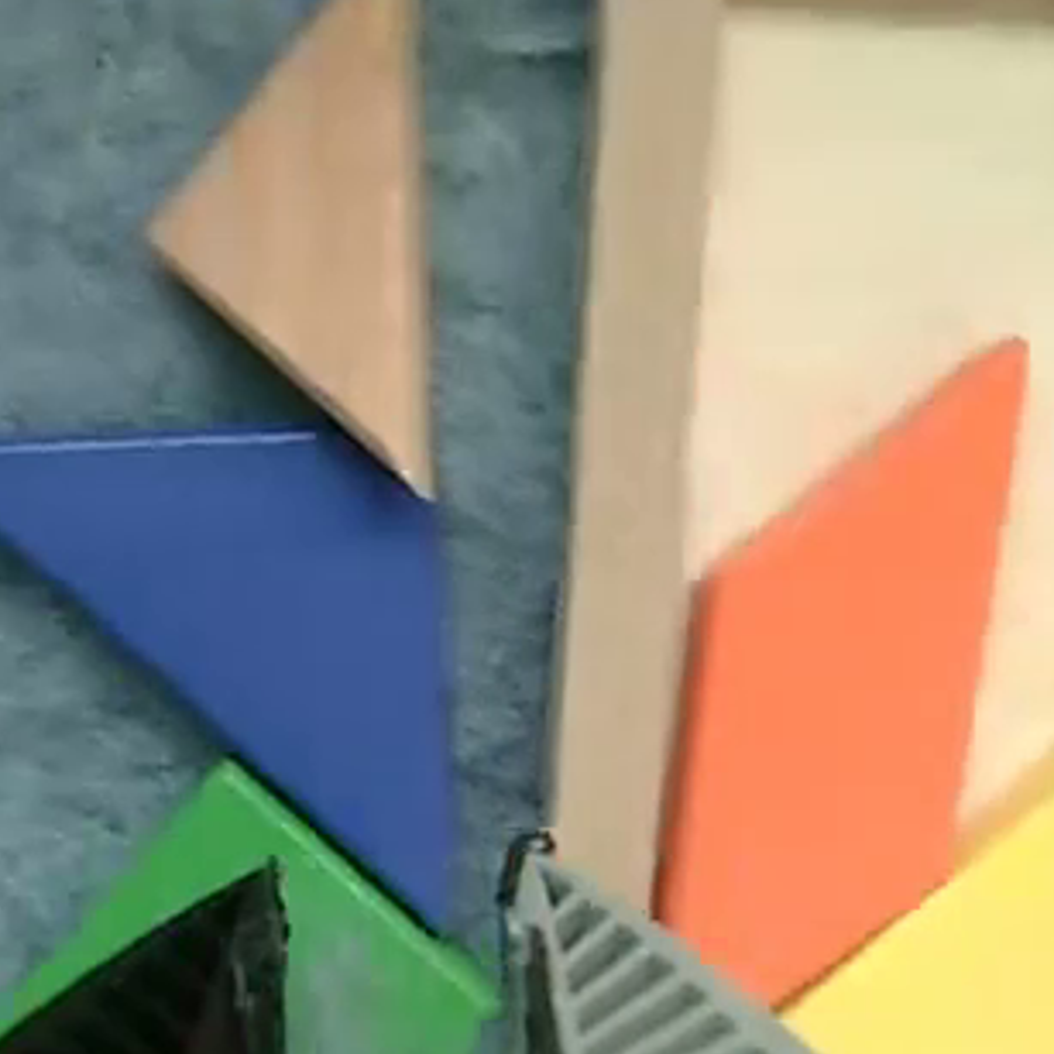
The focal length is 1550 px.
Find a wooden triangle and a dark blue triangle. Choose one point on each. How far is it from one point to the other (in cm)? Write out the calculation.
Wooden triangle: pixel (290, 228), depth ≈ 13.4 cm
Dark blue triangle: pixel (259, 561), depth ≈ 14.1 cm
Gap in the image plane ≈ 2.8 cm
Depth gap = 14.1 − 13.4 = 0.7 cm
Total distance = √(gap in the image plane² + depth gap²) = √(2.8² + 0.7²) = 2.9 cm
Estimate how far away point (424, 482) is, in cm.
13.3
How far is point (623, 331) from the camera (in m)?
0.136
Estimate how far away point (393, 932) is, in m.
0.146
